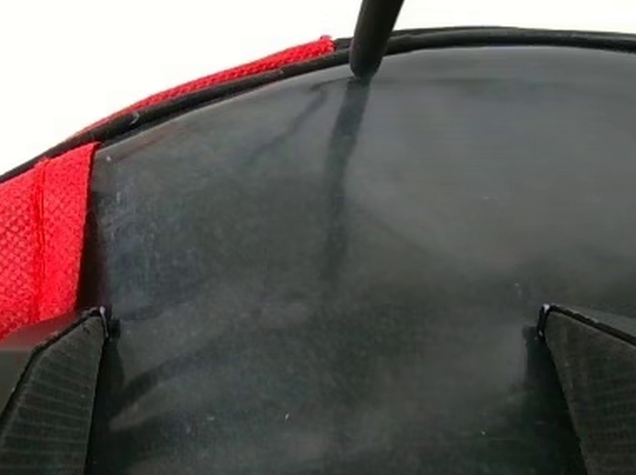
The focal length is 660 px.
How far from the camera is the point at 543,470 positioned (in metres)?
0.10

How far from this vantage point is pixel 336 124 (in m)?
0.12

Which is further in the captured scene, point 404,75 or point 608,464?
point 404,75

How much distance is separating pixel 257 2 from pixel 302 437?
107mm

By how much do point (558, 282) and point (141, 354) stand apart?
0.07 metres

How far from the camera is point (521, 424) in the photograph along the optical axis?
10.0 centimetres

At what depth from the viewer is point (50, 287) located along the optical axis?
0.10 metres

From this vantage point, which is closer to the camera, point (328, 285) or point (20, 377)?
point (20, 377)

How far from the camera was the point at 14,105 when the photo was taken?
13.9 cm

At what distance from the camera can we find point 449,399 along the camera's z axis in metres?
0.10

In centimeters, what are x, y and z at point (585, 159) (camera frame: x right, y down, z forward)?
(4.8, -1.4, 12.6)

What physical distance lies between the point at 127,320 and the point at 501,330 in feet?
0.19

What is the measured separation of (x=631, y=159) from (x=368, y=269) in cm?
5.6

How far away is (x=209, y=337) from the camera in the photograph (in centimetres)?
10.2

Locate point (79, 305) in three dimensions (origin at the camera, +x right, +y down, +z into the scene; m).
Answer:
(-0.037, 0.011, 0.100)

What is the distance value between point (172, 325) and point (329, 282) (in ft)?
0.09

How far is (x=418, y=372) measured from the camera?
10.2cm

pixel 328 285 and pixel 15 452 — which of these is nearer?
pixel 15 452

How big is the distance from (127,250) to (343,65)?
0.177ft

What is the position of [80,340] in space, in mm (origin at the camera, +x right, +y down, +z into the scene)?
(-32, 14, 86)

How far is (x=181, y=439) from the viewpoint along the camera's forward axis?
93 millimetres
